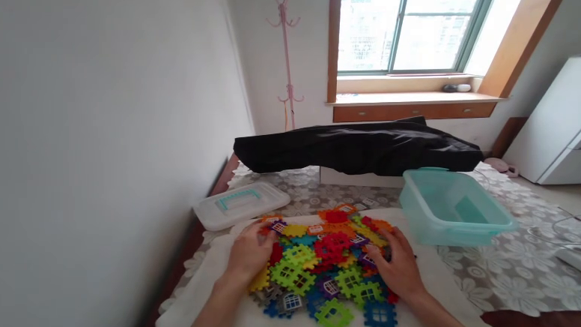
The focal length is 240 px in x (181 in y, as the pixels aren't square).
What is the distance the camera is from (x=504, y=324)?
0.34 meters

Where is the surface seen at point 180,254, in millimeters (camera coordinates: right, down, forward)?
(-251, 279, 557)

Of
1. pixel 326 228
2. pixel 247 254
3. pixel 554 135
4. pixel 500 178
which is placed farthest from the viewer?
pixel 554 135

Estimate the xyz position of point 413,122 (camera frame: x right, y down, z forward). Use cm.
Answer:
(40.6, -18.0, 75.4)

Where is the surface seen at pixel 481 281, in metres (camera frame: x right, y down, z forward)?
(0.374, 0.305, 0.408)

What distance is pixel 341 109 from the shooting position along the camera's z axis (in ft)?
6.50

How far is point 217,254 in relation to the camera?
0.52 metres

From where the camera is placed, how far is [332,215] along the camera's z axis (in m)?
0.59

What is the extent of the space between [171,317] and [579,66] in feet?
9.35

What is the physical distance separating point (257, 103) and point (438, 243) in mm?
1639

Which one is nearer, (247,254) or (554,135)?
(247,254)

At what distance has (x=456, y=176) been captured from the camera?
0.59m

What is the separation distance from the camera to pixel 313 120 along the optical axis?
187.2cm

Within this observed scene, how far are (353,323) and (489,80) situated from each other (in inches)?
109.47

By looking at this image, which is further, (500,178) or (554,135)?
(554,135)

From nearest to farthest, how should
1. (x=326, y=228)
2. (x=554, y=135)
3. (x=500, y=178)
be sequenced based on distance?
(x=326, y=228) → (x=500, y=178) → (x=554, y=135)

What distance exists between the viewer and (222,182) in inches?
33.34

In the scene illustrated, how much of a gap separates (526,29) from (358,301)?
105.24 inches

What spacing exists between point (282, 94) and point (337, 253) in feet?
5.04

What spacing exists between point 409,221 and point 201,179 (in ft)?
2.17

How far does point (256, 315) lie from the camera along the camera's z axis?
1.264 feet

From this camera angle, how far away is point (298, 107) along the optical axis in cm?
177.8
